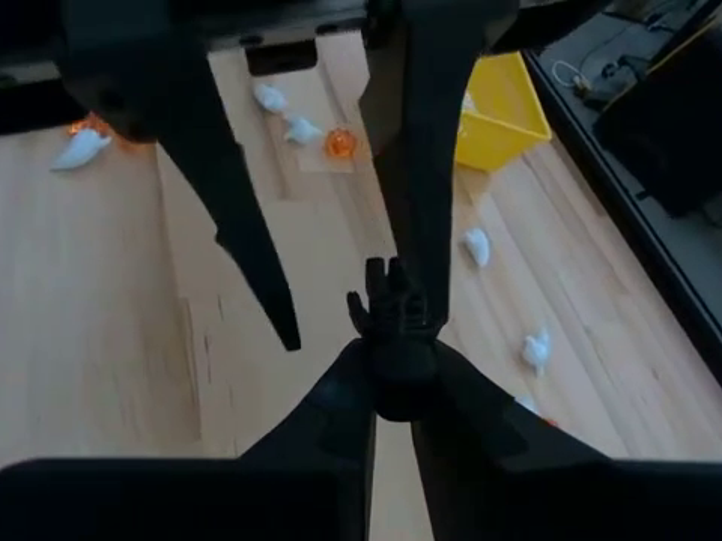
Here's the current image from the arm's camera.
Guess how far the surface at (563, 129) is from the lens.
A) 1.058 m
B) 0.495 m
B
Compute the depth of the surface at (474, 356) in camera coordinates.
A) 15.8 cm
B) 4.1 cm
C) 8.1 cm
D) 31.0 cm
D
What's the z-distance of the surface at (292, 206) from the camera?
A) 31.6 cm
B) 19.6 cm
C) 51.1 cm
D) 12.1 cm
A
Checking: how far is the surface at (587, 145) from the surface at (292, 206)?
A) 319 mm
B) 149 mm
A
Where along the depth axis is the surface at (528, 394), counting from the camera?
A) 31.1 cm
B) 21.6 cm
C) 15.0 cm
A
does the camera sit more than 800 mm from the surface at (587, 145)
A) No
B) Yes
A
